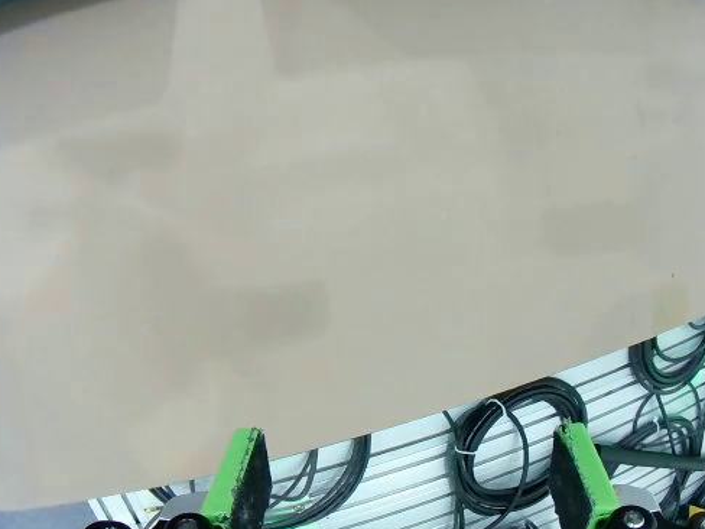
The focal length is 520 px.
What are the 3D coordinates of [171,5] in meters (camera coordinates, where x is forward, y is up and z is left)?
(0.265, 0.151, 0.107)

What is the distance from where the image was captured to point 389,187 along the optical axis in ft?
1.05

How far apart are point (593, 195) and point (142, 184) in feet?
1.00

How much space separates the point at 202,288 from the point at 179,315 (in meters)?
0.02

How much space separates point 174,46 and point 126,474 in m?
0.28

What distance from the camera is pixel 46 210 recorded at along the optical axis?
10.83 inches

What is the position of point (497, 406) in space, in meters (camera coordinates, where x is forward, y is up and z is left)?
(0.531, -0.153, -0.155)

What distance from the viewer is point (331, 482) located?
518 millimetres

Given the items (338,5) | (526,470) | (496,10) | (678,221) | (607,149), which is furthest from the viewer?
(526,470)

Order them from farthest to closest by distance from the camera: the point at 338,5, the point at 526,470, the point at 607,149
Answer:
the point at 526,470
the point at 607,149
the point at 338,5

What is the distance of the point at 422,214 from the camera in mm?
328

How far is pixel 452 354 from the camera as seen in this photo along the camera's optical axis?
1.169 ft

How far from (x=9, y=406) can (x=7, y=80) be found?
0.21m

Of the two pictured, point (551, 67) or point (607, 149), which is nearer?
point (551, 67)

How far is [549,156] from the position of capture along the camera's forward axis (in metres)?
0.34

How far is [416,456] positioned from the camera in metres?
0.54

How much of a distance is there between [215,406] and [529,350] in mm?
228

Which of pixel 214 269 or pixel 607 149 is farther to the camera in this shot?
pixel 607 149

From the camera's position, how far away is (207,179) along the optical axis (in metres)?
0.29

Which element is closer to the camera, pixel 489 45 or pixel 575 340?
pixel 489 45

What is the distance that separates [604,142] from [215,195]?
0.27 metres

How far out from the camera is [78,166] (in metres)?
0.28

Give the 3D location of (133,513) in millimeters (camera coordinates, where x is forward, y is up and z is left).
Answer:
(489, -265, 244)
